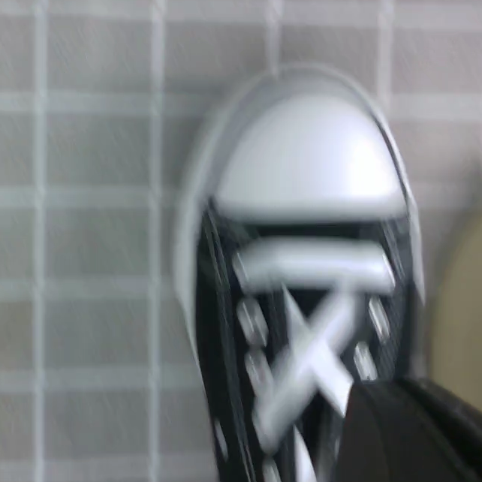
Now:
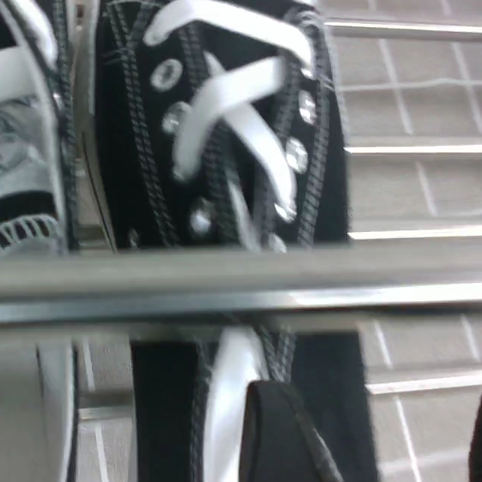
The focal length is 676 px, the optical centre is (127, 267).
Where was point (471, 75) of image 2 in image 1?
out of view
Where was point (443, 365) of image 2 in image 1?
out of view
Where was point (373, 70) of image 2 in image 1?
out of view
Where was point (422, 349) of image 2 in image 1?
out of view
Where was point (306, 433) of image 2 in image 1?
on the gripper
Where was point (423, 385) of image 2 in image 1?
out of view
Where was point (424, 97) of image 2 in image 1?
out of view
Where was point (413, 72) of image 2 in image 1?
out of view
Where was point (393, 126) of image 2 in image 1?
out of view
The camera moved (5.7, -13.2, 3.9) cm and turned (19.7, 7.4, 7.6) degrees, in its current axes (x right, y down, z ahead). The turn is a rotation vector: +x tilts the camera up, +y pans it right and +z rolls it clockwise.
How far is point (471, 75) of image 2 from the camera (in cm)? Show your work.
Same point in image 1: out of view, so can't triangulate
Depth by eye ~ 39.9 cm
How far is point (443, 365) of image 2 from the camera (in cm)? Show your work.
Same point in image 1: out of view, so can't triangulate
Depth by eye ~ 33.7 cm
